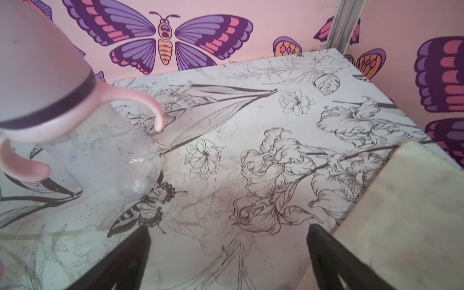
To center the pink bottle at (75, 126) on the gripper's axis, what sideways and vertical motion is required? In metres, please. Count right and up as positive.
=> -0.109, 0.046
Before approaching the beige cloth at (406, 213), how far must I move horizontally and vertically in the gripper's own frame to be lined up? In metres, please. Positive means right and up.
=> 0.168, -0.037
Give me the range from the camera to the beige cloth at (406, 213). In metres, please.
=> 0.154
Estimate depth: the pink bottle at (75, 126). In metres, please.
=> 0.116
